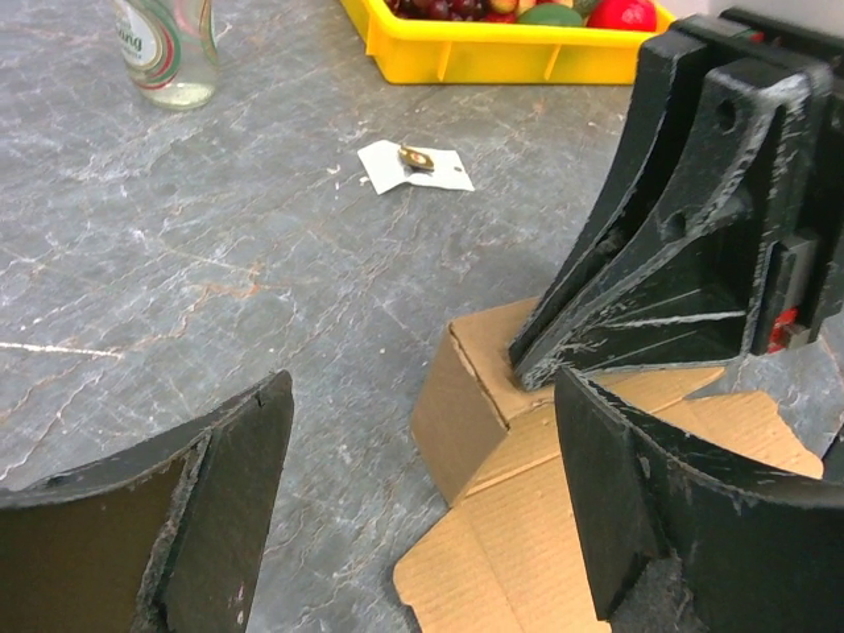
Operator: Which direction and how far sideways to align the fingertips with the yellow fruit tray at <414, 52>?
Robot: 0.9 cm left
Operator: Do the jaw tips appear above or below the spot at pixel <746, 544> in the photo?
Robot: Above
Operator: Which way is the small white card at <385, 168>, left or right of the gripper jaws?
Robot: Left
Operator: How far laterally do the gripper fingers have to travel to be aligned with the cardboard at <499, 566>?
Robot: 3.5 cm right
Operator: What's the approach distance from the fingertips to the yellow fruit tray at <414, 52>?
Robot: 39.7 cm
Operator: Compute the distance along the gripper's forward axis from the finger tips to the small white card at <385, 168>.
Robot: 26.5 cm
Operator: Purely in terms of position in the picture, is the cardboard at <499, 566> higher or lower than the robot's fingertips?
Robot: Lower
